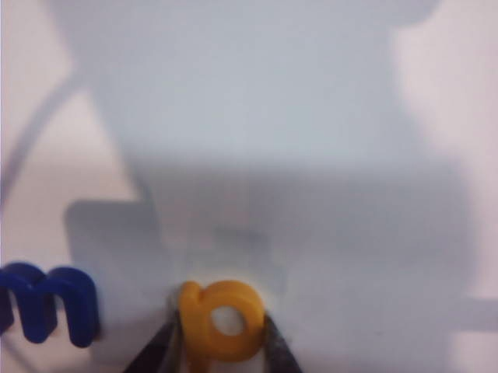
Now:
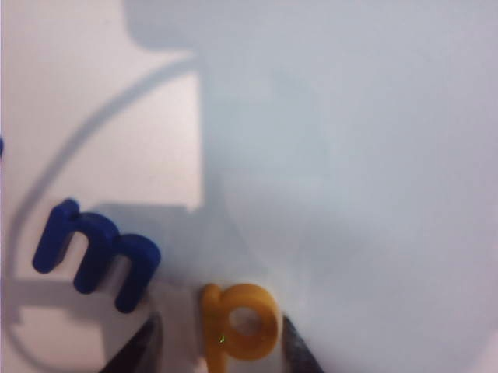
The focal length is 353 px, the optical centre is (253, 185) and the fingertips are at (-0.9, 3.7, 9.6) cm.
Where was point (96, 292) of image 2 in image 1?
[49, 337]
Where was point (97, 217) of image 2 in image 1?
[14, 265]
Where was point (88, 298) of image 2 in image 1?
[46, 345]
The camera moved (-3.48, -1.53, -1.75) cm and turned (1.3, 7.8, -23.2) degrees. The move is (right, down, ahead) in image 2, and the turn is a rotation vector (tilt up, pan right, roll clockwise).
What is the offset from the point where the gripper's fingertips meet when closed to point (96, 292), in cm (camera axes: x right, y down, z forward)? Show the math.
In image 1: (49, 337)
Lens distortion: small
Without the rotation = (49, 337) rotated by (-1.3, -7.8, 23.2) degrees = (-74, 249)
Parallax in x = -74 - 96 = -170 px
Pixels from centre = -74 - 253 = -327 px
Depth = (focal length * move right - pixels from centre * move ahead) / parallax = (353 * (-3.48) - (-327) * (-1.75)) / (-170) = (-1228.44 - 572.25) / (-170) = -1800.69 / (-170) = 10.6 cm
Right of the camera = (x - centre x) * depth / focal length = (96 - 253) * 10.6 / 353 = -4.7 cm
Down from the camera = (y - centre y) * depth / focal length = (292 - 185) * 10.6 / 353 = 3.2 cm
Offset = (right, down, depth) - fingertips = (-4.7, 3.2, 10.6) - (-0.9, 3.7, 9.6) = (-3.8, -0.5, 1.0) cm
Between the fingers? maybe
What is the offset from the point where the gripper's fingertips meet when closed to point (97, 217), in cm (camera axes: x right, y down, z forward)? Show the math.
In image 1: (14, 265)
Lens distortion: small
Without the rotation = (14, 265) rotated by (-1.3, -7.8, 23.2) degrees = (-80, 160)
Parallax in x = -80 - 97 = -177 px
Pixels from centre = -80 - 253 = -333 px
Depth = (focal length * move right - pixels from centre * move ahead) / parallax = (353 * (-3.48) - (-333) * (-1.75)) / (-177) = (-1228.44 - 582.75) / (-177) = -1811.19 / (-177) = 10.2 cm
Right of the camera = (x - centre x) * depth / focal length = (97 - 253) * 10.2 / 353 = -4.5 cm
Down from the camera = (y - centre y) * depth / focal length = (217 - 185) * 10.2 / 353 = 0.9 cm
Offset = (right, down, depth) - fingertips = (-4.5, 0.9, 10.2) - (-0.9, 3.7, 9.6) = (-3.6, -2.8, 0.6) cm
Between the fingers? no
